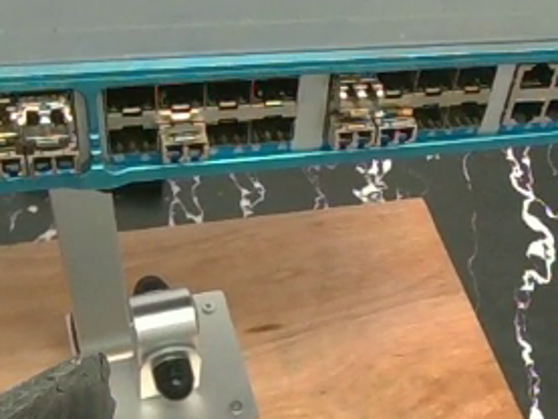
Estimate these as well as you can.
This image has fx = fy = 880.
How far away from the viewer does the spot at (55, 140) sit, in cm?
25.5

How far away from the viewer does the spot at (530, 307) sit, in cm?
62.8

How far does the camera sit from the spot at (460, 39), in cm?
28.1

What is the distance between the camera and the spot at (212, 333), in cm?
56.4

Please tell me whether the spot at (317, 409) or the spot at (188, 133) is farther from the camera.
spot at (317, 409)

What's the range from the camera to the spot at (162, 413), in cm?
52.4

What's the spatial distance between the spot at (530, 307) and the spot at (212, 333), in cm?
23.7

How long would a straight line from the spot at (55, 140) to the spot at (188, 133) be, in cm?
3.8

